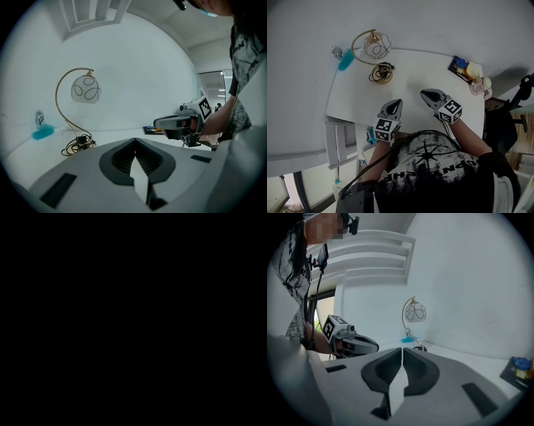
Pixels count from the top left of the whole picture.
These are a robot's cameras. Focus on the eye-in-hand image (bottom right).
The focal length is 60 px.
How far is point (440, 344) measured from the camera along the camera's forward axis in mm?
465

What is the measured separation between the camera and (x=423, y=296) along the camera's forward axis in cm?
59.4

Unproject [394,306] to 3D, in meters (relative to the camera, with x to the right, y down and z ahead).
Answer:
(-0.100, -0.158, 0.823)

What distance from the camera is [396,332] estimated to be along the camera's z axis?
80.4 cm

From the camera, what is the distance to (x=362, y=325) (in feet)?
2.207

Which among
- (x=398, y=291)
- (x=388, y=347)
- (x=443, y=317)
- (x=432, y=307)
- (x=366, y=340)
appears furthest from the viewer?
(x=398, y=291)

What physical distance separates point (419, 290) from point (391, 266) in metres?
0.696

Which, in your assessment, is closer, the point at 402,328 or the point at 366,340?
the point at 366,340

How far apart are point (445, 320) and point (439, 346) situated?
242 mm

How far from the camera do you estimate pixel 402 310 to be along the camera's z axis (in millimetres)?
854

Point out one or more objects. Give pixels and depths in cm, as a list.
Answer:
- lamp (415, 313): 32.2 cm

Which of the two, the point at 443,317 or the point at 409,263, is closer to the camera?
the point at 443,317

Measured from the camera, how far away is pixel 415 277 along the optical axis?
0.660m

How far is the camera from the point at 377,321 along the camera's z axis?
73.9 cm

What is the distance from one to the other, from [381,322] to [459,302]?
762 millimetres

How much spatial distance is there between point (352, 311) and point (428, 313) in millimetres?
847

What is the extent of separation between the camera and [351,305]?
0.643 meters

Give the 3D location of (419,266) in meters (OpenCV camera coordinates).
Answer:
(0.193, -0.571, 0.549)
